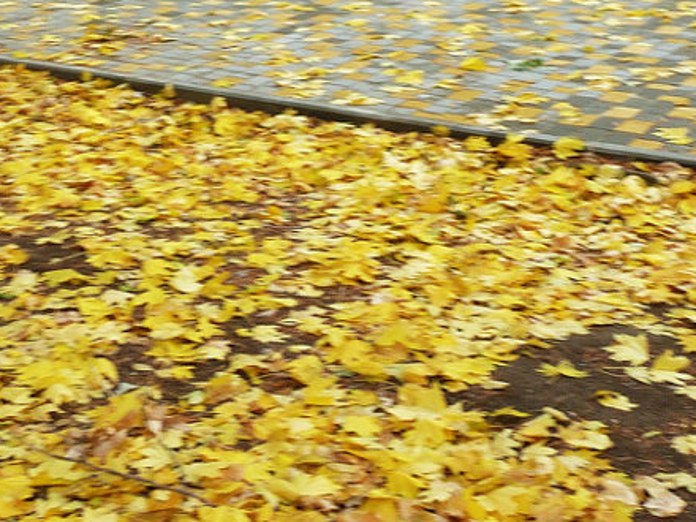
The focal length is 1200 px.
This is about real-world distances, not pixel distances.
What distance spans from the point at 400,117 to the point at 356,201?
2.95 feet

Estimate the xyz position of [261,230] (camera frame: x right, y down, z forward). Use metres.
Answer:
(-0.37, -0.13, 5.13)

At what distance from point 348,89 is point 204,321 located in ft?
8.33

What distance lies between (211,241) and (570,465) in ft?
6.80

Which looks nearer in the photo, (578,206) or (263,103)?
(578,206)

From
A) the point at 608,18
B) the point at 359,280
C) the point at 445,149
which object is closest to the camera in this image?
the point at 359,280

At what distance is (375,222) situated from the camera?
16.8ft

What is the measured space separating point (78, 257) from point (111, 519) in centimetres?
185

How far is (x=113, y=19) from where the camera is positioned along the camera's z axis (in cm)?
818

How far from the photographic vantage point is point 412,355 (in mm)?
4077

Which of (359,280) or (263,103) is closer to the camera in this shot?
(359,280)

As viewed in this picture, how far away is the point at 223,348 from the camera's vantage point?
164 inches

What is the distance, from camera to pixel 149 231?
515cm

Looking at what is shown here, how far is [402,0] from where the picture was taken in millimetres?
8340

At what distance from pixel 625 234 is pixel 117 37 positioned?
13.4 ft

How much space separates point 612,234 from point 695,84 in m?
1.83

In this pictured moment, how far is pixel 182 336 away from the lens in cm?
425

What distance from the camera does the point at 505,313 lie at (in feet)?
14.3

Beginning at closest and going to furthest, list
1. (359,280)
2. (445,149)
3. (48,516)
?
(48,516)
(359,280)
(445,149)

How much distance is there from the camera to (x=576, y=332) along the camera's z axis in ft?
13.8

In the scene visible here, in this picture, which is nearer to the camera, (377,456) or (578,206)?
(377,456)

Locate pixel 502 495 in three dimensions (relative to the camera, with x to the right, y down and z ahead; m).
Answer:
(0.42, 0.63, 3.33)

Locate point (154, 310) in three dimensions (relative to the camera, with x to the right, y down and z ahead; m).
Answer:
(-0.71, 0.18, 4.44)
